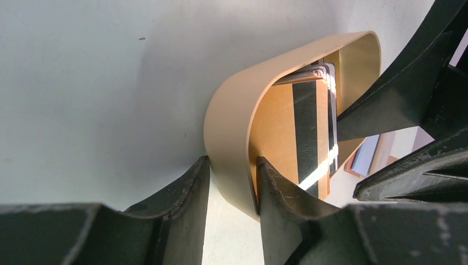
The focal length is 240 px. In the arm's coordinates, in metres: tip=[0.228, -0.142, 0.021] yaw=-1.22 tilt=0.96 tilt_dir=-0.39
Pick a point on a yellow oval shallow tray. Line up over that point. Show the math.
Yellow oval shallow tray: pixel (226, 127)
Spot straight below the gripper: (216, 155)
Error right in the picture ≈ -0.014 m (as if seen from straight overhead; perspective puts the point's pixel right of the landing spot)
Error up in the picture ≈ 0.025 m
Picture right, in the arm's axes = (cos(yaw), sin(yaw)) = (cos(-1.22), sin(-1.22)) = (0.344, -0.939)
Picture up, in the arm's axes = (-sin(yaw), cos(yaw)) = (0.939, 0.344)
Move = error right * picture right + error up * picture up = -0.014 * (0.344, -0.939) + 0.025 * (0.939, 0.344) = (0.019, 0.022) m
New position = tip + move = (0.228, -0.142) + (0.019, 0.022) = (0.247, -0.120) m
Length of the move = sqrt(0.019^2 + 0.022^2) = 0.029 m
Lined up to begin with (within 0.02 m)? 0.029 >= 0.02, so no
